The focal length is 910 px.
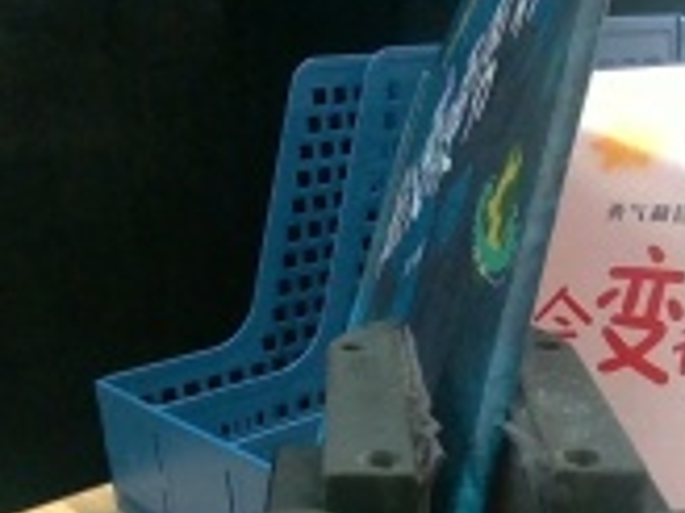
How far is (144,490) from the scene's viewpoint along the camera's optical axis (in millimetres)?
537

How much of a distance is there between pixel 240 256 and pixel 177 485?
1016mm

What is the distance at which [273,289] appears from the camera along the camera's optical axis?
0.646m

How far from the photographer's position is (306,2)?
1527 mm

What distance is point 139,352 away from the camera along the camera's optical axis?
141.3cm

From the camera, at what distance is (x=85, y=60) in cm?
133.2

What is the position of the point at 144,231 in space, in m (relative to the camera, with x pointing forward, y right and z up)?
(1.403, -0.301, 0.035)

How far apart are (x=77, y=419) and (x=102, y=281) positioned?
0.211m

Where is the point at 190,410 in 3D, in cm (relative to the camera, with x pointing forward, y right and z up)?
(54.3, -9.1, -9.4)

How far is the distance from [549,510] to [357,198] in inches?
19.72

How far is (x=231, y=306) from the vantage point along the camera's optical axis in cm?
149.9

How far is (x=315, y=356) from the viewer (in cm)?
56.4

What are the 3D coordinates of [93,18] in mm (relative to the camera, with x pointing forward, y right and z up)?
(1335, -351, 334)

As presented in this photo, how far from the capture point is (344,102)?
25.44 inches

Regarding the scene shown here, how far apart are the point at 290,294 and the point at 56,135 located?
787 millimetres

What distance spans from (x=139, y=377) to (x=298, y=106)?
218 millimetres

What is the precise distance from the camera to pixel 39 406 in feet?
4.339
